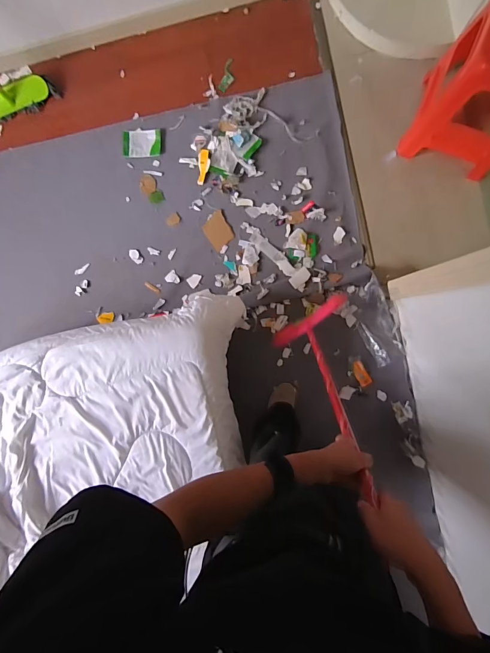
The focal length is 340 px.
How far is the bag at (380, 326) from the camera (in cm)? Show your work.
Edges: (362, 286), (390, 363)
True size ≈ 33.0 cm
Size in pixels = √((390 - 362)² + (363 - 286)²) = 82 px
Depth = focal length × true size / size in pixels = 340 × 33.0 / 82 = 136.8 cm
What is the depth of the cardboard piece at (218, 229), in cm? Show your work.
Edges: (208, 216), (228, 245)
True size ≈ 15.0 cm
Size in pixels = √((228 - 208)² + (245 - 216)²) = 35 px
Depth = focal length × true size / size in pixels = 340 × 15.0 / 35 = 145.7 cm
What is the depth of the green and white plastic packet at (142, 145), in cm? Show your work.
Edges: (122, 143), (162, 143)
True size ≈ 17.6 cm
Size in pixels = 162 - 122 = 40 px
Depth = focal length × true size / size in pixels = 340 × 17.6 / 40 = 149.6 cm
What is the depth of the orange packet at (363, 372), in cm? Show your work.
Edges: (353, 362), (368, 386)
True size ≈ 12.1 cm
Size in pixels = √((368 - 353)² + (386 - 362)²) = 28 px
Depth = focal length × true size / size in pixels = 340 × 12.1 / 28 = 146.9 cm
